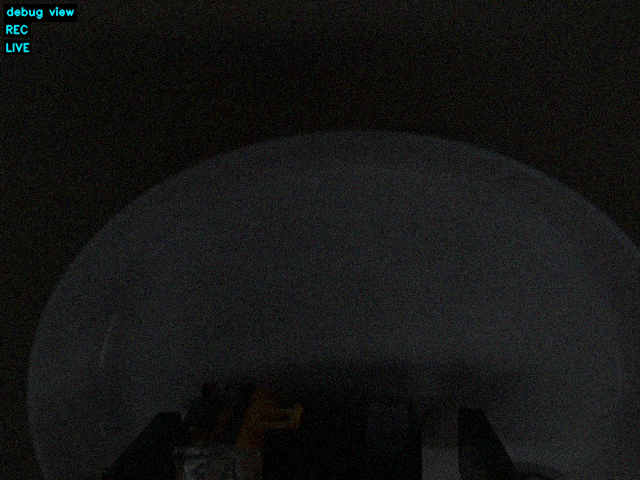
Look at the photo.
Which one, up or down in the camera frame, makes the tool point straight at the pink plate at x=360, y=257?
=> up
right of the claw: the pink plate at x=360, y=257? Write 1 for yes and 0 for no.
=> 1
